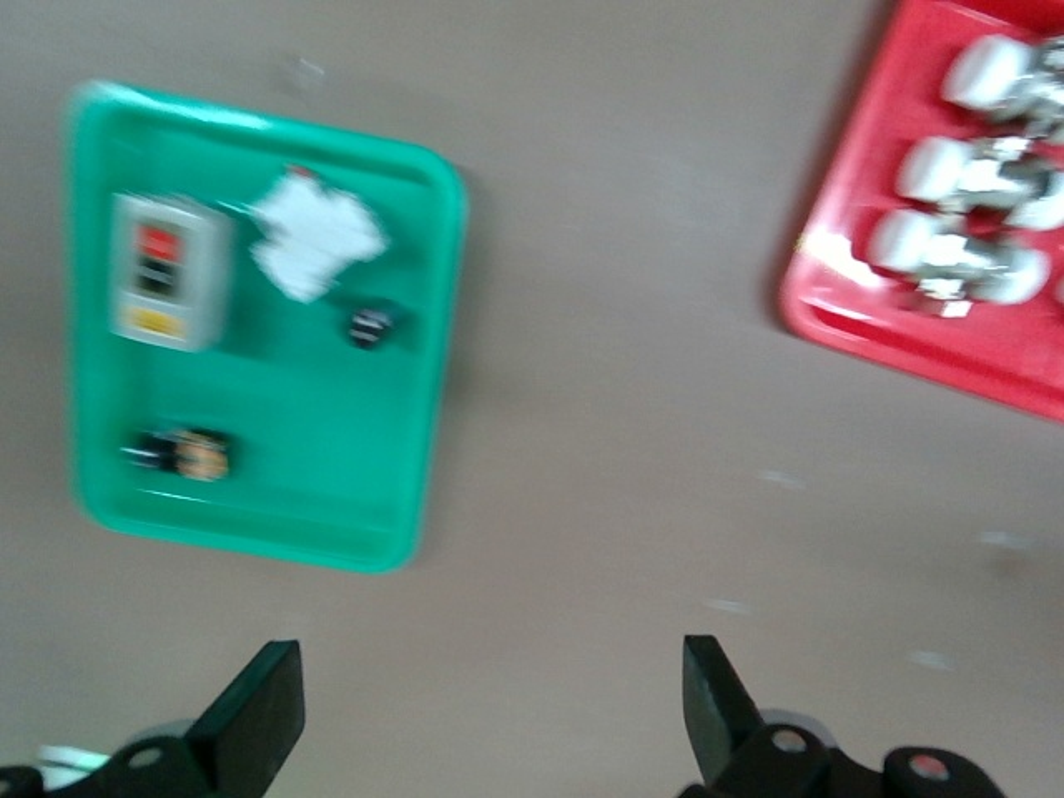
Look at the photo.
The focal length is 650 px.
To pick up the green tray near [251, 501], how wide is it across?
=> 26.8 cm
